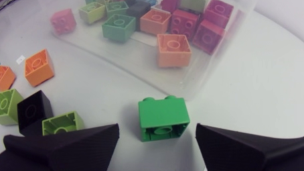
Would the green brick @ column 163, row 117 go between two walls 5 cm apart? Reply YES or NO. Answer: YES
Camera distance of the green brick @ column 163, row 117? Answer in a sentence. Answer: I'd say 9.4 cm.
